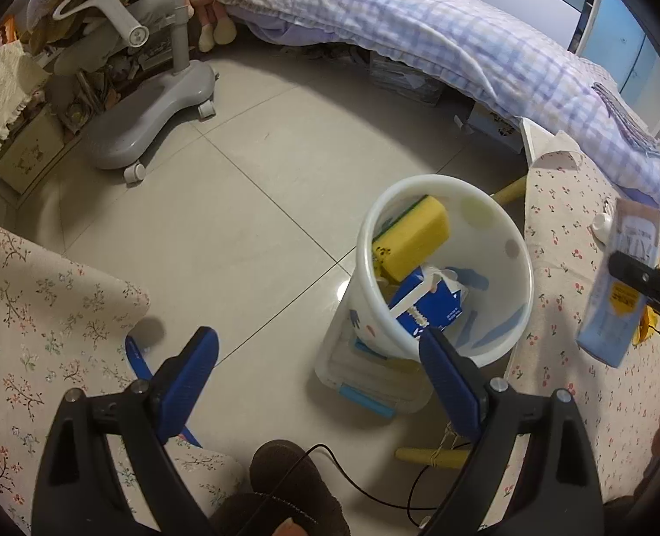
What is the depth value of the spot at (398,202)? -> Its depth is about 24.7 cm.
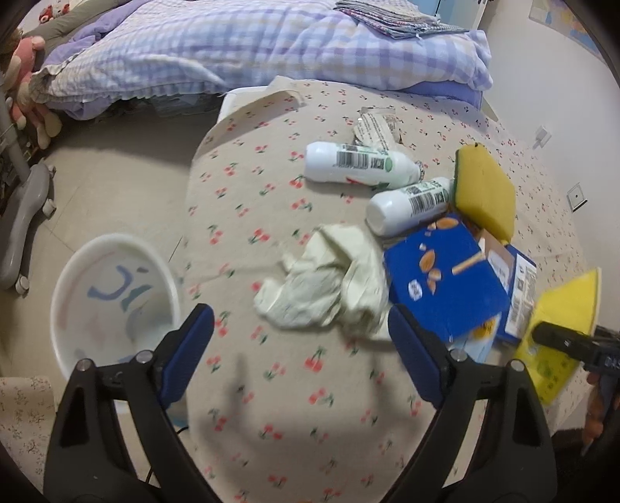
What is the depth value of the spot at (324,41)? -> Its depth is about 29.4 cm.
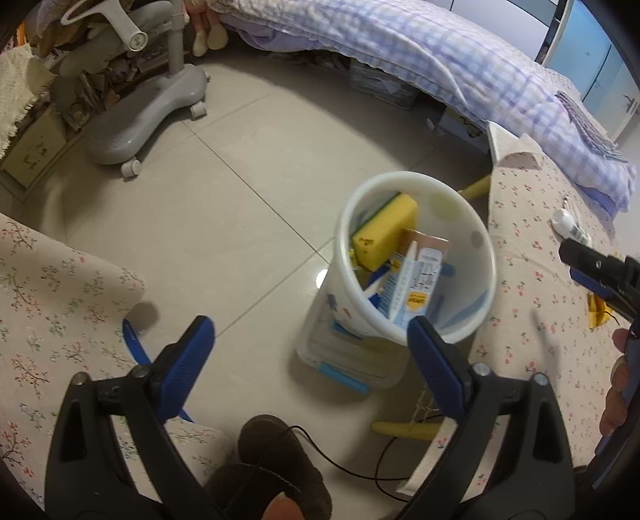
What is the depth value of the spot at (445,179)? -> Its depth is about 66.7 cm.
